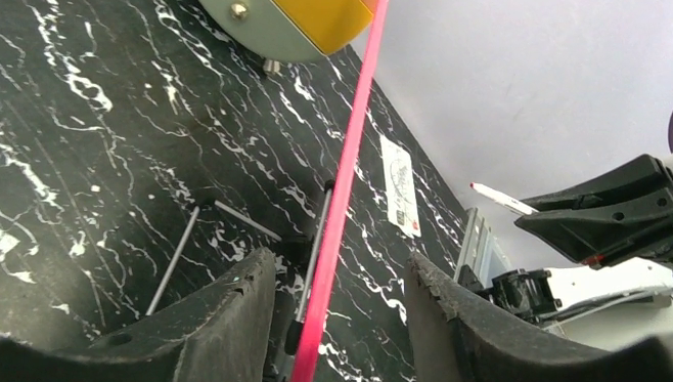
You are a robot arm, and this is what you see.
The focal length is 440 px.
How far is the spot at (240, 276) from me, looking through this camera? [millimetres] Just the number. 111
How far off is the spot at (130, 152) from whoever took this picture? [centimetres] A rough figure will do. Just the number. 41
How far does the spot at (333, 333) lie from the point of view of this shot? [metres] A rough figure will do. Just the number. 0.51
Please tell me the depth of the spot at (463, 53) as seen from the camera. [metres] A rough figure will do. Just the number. 0.81
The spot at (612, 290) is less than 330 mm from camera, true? No.
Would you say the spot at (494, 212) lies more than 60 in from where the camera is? No.
